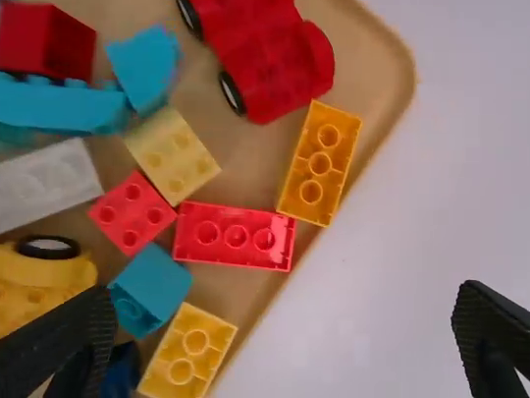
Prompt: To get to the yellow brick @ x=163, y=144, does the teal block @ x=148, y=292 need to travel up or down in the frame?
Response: up

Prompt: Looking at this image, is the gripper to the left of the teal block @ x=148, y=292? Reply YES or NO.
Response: NO

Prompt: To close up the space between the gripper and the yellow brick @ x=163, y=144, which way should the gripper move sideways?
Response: left

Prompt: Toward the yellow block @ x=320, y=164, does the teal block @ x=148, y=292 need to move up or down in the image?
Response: up

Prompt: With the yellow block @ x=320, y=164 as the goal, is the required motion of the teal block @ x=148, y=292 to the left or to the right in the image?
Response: right

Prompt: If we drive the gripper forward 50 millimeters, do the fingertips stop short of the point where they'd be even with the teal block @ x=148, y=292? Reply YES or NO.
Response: YES

